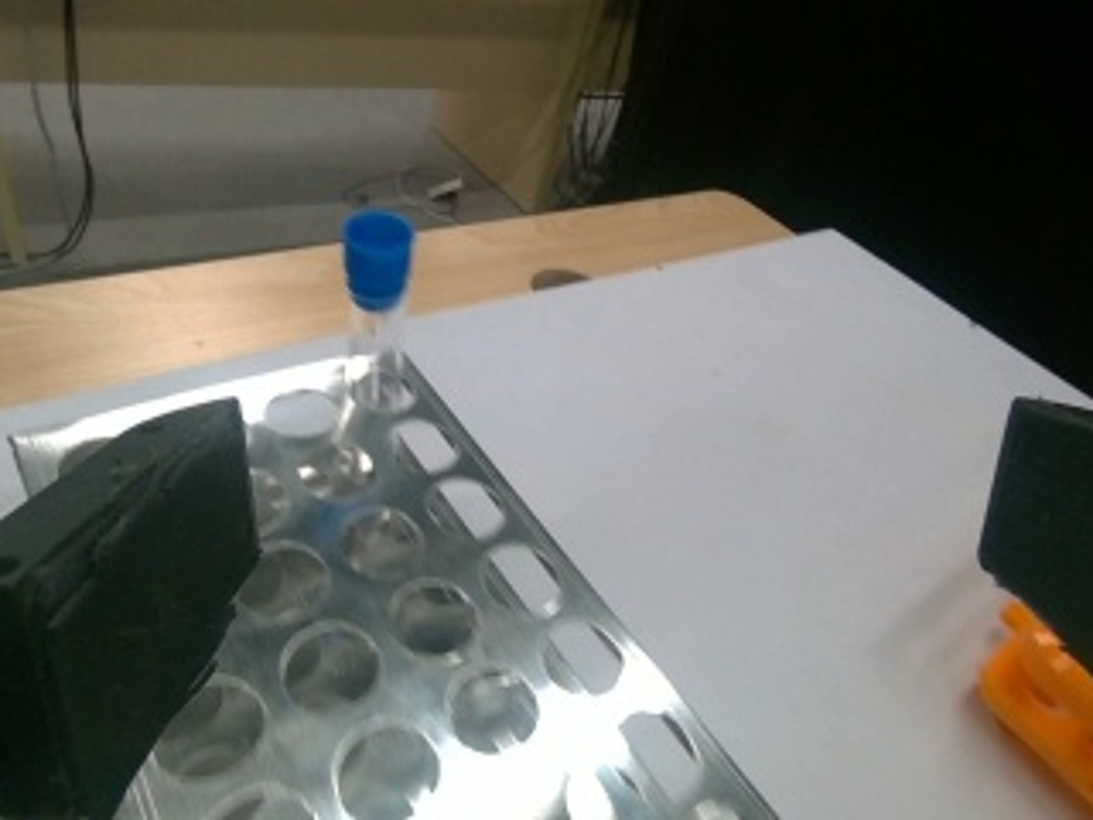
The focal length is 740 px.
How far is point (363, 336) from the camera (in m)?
0.189
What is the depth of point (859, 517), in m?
0.330
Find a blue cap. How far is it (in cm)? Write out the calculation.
Position in the image: (377, 230)
Edges: (377, 213), (377, 309)
Span in pixels = 309 - 213 = 96 px
True span ≈ 2.3 cm
Distance from the camera = focal length · true span / span in pixels = 740 · 2.3 / 96 = 17.7 cm
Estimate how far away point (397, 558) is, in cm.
16.8
